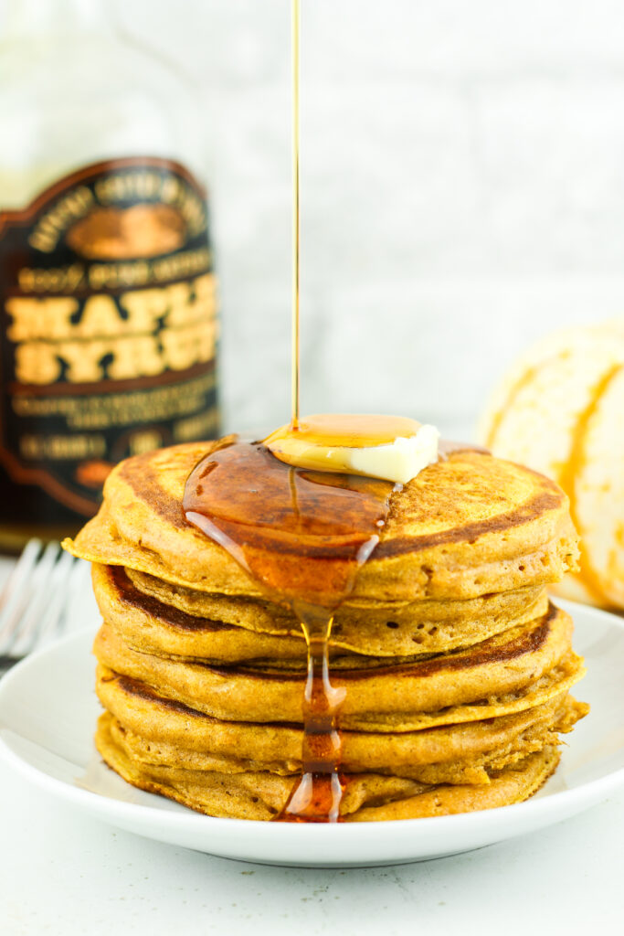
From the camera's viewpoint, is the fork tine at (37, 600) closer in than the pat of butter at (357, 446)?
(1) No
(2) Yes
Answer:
(1)
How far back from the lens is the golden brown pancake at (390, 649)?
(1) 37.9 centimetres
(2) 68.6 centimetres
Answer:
(1)
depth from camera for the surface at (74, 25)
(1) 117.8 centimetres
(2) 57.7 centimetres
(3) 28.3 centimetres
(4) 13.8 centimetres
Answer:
(2)
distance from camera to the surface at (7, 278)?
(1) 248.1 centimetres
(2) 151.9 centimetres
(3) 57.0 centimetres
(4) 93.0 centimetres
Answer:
(3)
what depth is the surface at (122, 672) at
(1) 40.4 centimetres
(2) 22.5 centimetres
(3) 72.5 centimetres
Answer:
(1)
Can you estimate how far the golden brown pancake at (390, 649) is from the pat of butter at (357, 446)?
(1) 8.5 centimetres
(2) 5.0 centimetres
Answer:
(2)
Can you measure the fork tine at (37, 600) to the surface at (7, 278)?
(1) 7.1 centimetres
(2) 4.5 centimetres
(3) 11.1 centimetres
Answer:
(3)
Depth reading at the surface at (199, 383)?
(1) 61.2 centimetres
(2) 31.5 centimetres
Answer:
(1)
